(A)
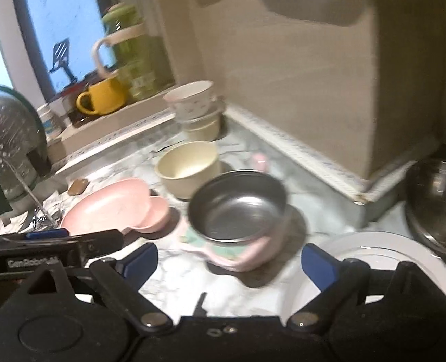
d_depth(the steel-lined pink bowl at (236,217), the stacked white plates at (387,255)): 9.8 cm
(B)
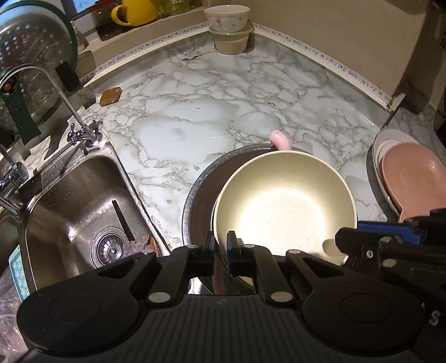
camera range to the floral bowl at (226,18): 37.1 cm
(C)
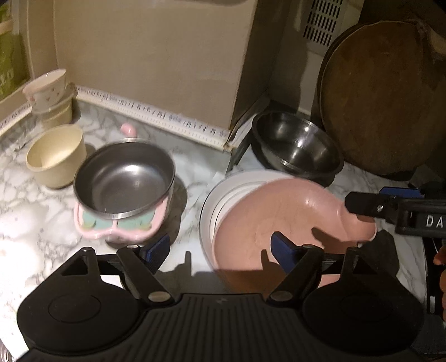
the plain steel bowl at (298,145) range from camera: 43.6 cm
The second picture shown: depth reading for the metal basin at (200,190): 23.1 cm
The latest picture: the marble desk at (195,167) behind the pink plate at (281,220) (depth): 7.7 cm
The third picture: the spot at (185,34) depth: 22.2 cm
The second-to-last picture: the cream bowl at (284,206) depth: 18.5 cm
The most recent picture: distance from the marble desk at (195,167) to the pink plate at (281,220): 16.7 cm
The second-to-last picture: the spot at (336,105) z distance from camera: 36.9 cm
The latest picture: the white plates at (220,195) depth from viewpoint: 28.0 cm
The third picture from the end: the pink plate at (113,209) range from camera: 47.3 cm
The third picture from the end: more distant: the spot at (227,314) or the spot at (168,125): the spot at (168,125)
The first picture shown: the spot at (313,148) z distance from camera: 36.0 cm
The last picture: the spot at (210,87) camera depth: 26.8 cm
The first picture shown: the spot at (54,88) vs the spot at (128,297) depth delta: 50.9 cm
